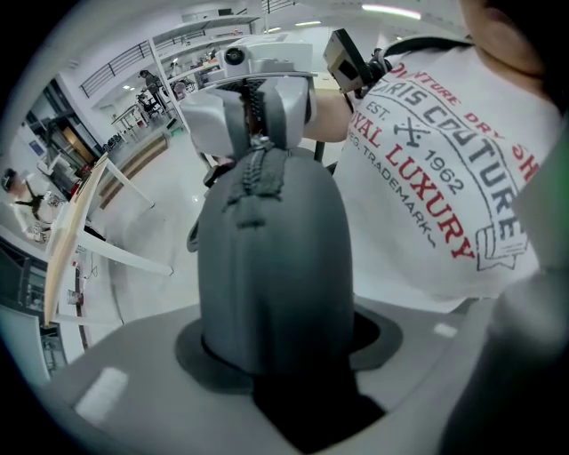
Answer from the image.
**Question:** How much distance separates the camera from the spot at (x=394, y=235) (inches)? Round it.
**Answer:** 6 in

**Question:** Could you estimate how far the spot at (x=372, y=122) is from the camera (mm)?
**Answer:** 132 mm

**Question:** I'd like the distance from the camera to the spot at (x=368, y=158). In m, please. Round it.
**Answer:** 0.16 m

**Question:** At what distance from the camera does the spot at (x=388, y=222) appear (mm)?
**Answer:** 156 mm

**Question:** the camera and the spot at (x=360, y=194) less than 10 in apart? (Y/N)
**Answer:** Y

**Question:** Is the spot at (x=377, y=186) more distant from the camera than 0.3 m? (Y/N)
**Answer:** N

